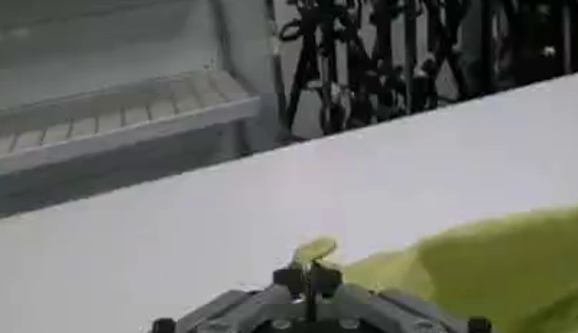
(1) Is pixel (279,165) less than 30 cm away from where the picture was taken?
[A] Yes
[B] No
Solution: B
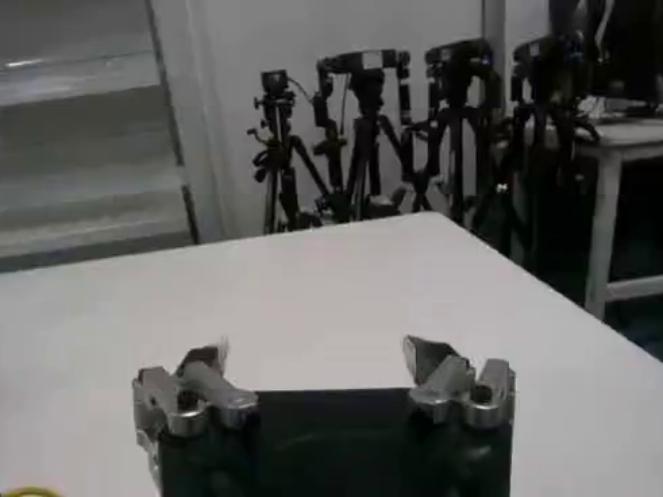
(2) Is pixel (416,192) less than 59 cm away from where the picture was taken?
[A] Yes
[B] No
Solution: B
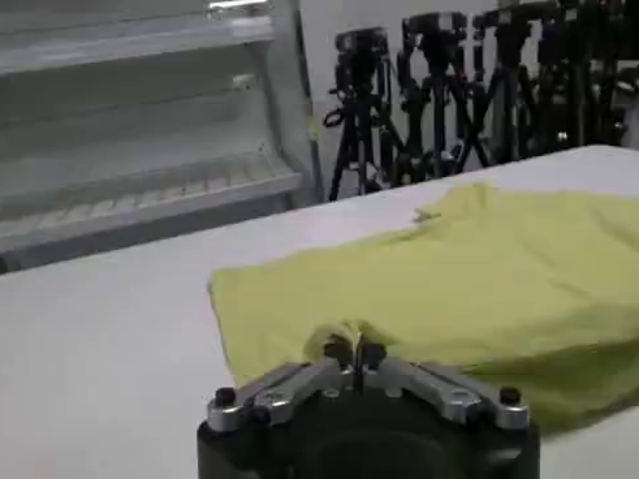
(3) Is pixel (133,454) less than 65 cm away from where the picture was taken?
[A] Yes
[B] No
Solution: A
